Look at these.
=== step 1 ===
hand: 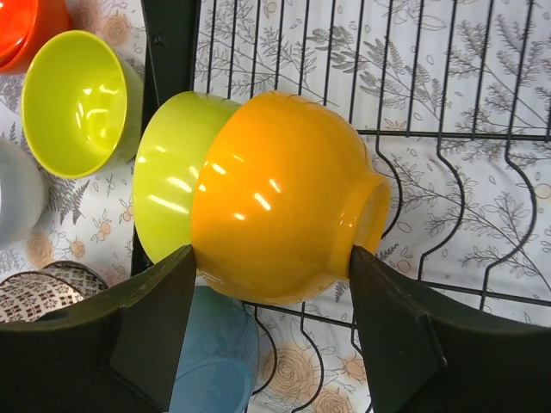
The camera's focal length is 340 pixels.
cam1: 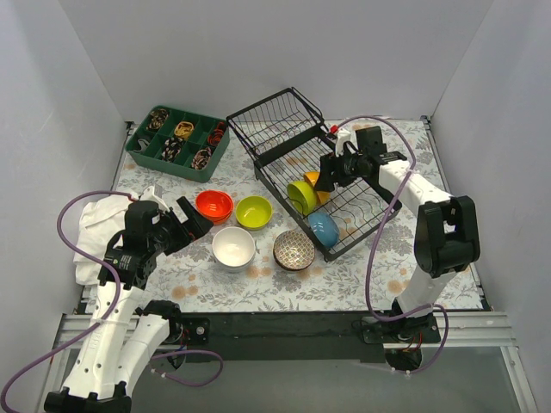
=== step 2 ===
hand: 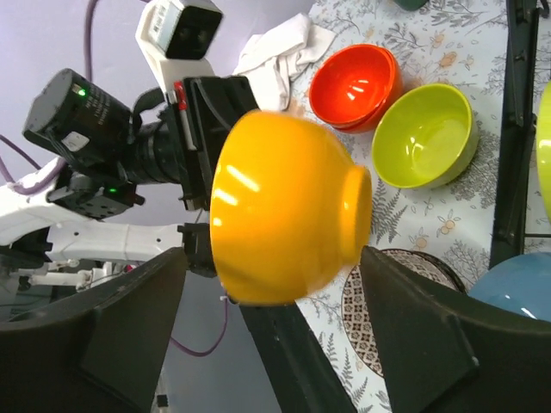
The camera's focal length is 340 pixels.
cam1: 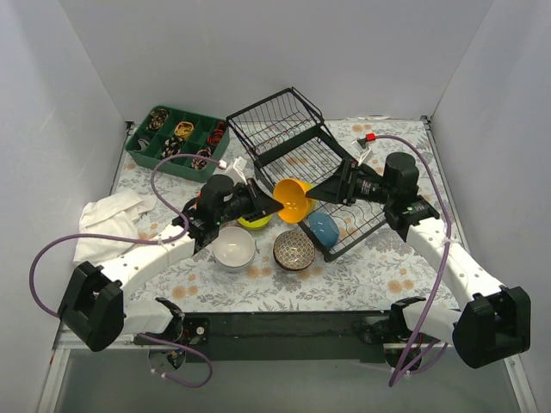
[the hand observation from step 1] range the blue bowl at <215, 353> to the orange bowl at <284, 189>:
0.119 meters
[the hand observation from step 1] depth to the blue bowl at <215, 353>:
0.194 meters
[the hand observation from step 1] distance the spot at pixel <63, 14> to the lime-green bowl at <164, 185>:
0.246 meters
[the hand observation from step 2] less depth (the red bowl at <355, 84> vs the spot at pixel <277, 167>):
the spot at pixel <277, 167>
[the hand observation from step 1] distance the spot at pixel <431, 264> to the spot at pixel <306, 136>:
0.145 meters
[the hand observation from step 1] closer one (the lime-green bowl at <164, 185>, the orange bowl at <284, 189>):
the orange bowl
